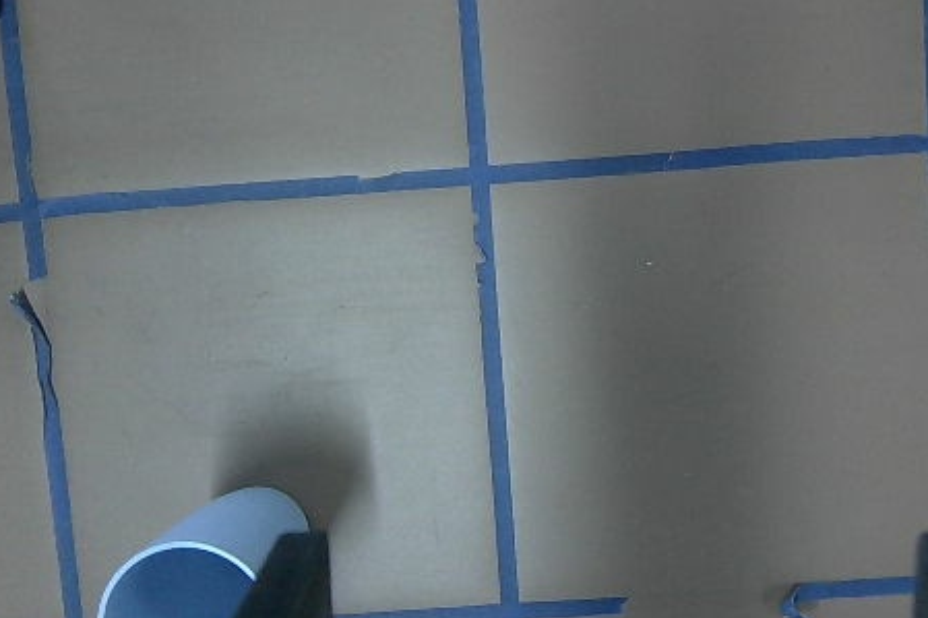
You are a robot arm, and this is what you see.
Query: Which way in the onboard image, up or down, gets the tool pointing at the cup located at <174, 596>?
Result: Down
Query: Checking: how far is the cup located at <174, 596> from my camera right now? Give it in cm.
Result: 47.0 centimeters
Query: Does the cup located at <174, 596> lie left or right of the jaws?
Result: Left
